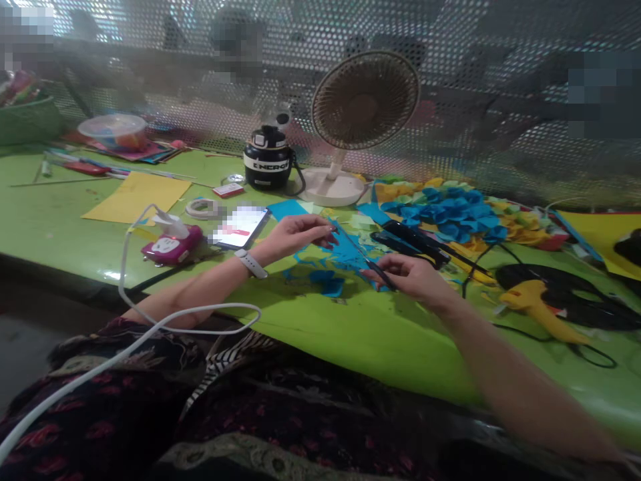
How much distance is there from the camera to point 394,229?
44.7 centimetres

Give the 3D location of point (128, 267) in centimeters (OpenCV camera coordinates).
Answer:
(-31.6, 6.0, 29.2)

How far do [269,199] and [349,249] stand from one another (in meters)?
0.26

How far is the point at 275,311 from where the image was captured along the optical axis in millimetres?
299

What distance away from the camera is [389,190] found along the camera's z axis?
617mm

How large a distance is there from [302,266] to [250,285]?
104 mm

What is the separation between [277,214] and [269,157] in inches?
6.85

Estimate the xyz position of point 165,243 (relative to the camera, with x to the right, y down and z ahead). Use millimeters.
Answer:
(-262, 6, 310)

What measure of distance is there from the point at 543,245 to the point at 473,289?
27.9 cm

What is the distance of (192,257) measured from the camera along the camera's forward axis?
0.33m

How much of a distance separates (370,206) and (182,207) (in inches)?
17.95

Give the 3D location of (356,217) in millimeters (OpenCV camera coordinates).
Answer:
(82, -72, 524)

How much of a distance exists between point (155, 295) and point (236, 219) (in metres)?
0.25

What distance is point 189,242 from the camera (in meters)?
0.33

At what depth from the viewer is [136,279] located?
0.931 ft

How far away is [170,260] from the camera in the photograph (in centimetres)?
30.8

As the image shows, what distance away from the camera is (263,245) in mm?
280

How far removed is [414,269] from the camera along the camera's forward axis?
0.30 meters
